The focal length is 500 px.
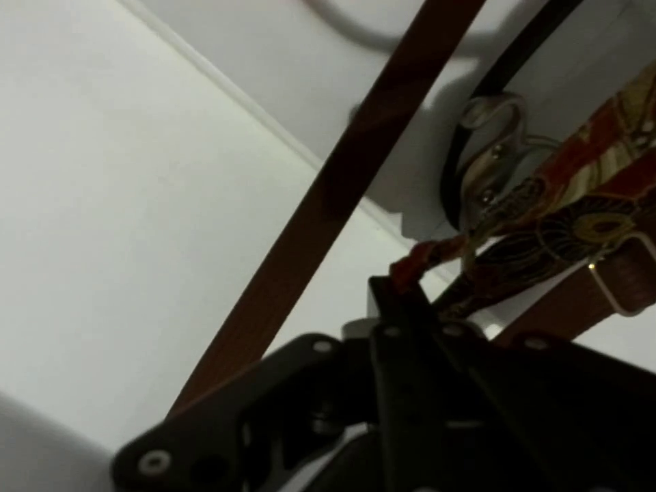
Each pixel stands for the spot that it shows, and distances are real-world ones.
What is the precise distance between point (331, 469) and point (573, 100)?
200mm

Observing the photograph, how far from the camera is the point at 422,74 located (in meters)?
0.189

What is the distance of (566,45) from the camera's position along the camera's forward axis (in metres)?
0.216

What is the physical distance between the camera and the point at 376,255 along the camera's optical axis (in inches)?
9.02

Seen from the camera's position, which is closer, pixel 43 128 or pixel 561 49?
pixel 43 128

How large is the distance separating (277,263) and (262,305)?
1.8 centimetres

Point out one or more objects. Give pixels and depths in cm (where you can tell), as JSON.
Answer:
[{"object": "metal lower-row hanger", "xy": [495, 151]}, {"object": "strap", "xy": [432, 257], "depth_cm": 15.8}]

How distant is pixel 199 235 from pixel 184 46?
0.075 meters

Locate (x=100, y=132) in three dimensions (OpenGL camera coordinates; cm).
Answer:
(-9.0, 4.5, -19.4)

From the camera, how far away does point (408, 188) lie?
0.714ft

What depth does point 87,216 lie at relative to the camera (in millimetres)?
202

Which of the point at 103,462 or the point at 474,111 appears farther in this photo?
the point at 103,462

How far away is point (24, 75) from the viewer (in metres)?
0.184

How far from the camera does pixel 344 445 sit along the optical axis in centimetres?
9.2

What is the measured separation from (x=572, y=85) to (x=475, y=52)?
0.159ft

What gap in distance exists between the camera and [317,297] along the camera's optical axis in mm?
230

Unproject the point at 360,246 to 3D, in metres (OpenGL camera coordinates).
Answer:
(0.014, 0.000, -0.226)

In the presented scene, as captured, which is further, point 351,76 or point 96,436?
point 96,436
